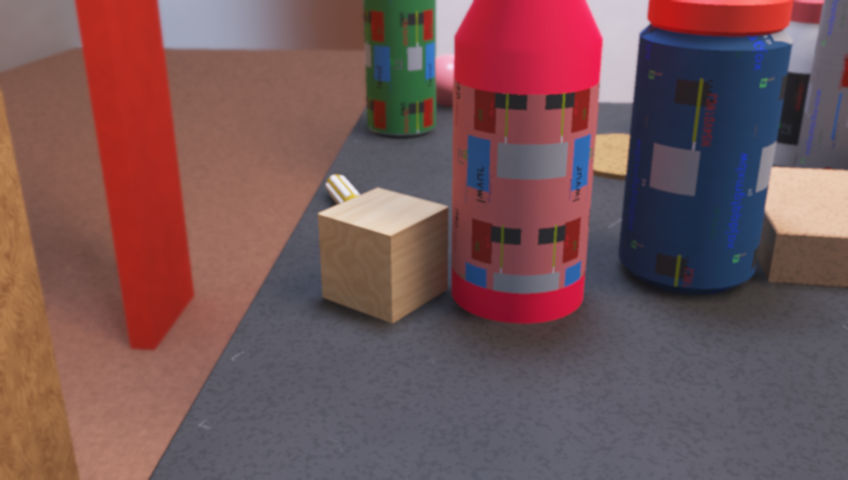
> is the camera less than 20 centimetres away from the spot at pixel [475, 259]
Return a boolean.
false
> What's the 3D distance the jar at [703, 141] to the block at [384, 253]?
14.6 centimetres
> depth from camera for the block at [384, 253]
36.8 centimetres
